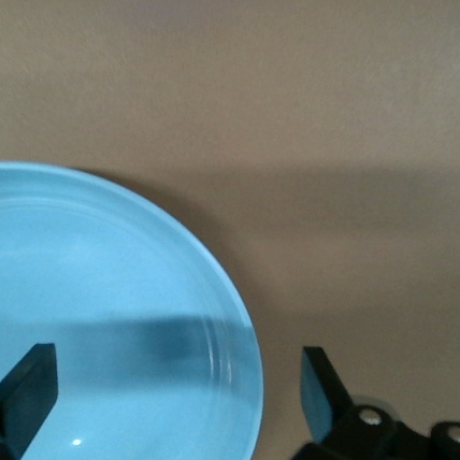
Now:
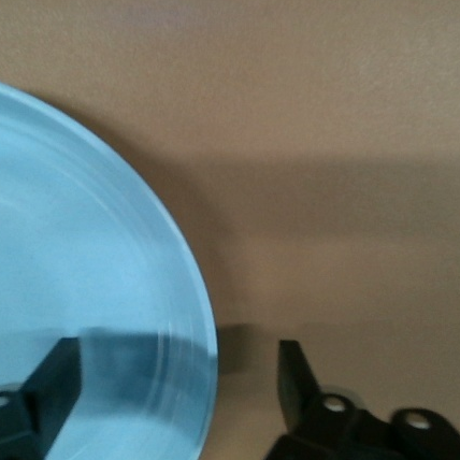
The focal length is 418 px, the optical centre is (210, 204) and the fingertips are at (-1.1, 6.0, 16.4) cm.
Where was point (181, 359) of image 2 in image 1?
[227, 338]
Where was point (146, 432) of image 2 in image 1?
[213, 401]
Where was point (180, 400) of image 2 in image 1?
[236, 373]
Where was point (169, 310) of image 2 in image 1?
[206, 300]
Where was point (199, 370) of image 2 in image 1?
[248, 350]
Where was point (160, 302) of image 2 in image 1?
[198, 295]
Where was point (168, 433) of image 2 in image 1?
[227, 401]
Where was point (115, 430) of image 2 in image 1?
[182, 401]
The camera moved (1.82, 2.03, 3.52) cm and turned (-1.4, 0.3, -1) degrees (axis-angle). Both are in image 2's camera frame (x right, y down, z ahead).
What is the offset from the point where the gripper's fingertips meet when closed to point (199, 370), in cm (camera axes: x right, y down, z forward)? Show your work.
Same point in image 1: (248, 350)
Lens distortion: small
With the camera's turn undone = (248, 350) rotated by (1.4, -0.3, 1) degrees = (243, 339)
Parallax in x = 243 − 199 = 44 px
Pixels from centre = 243 − 210 = 33 px
Depth = (focal length × move right − pixels from centre × move ahead) / parallax = (418 × 1.82 − 33 × 3.52) / 44 = (760.76 − 116.16) / 44 = 644.6 / 44 = 14.7 cm
Right of the camera = (x − centre x) × depth / focal length = (199 − 210) × 14.7 / 418 = -0.4 cm
Down from the camera = (y − centre y) × depth / focal length = (370 − 204) × 14.7 / 418 = 5.8 cm
From the fingertips = (right, down, depth) − fingertips = (-0.4, 5.8, 14.7) − (-1.1, 6.0, 16.4) = (0.7, -0.2, -1.7) cm
Is that point where the fingertips would close? yes
